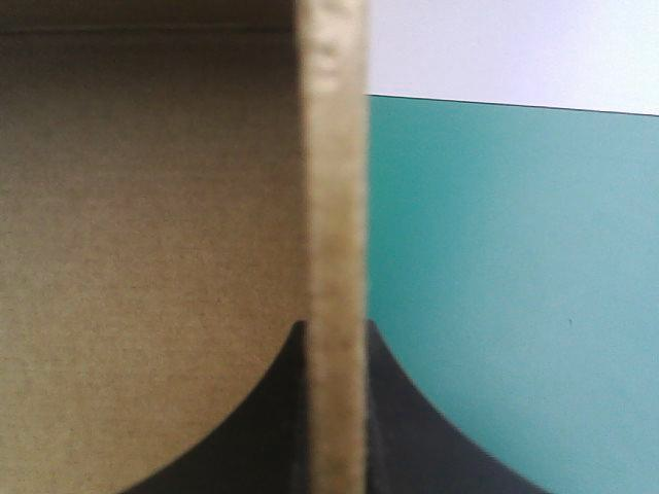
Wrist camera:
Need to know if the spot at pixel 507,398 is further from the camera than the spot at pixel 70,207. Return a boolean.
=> true
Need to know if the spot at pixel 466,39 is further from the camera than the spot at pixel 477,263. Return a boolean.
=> true
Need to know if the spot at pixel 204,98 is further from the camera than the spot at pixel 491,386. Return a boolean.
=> false
